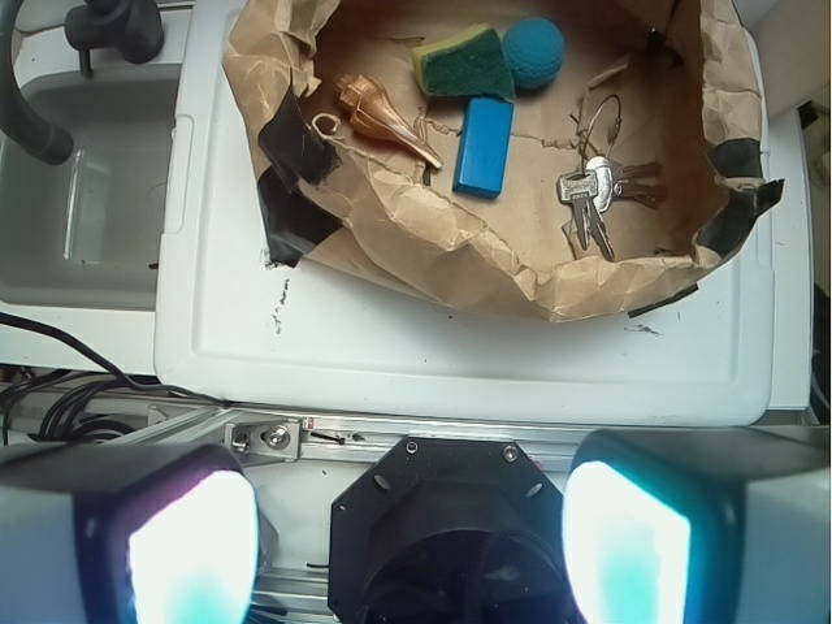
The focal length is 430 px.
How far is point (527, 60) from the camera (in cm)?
25.5
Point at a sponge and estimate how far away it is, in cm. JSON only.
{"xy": [466, 60], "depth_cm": 25.2}
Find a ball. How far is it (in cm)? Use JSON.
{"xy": [533, 52], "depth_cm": 25.3}
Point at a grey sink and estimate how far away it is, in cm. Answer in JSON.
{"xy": [78, 208], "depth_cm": 29.1}
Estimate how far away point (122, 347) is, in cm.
28.2
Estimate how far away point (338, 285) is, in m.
0.278
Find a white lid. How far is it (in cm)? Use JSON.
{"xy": [455, 351], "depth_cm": 27.5}
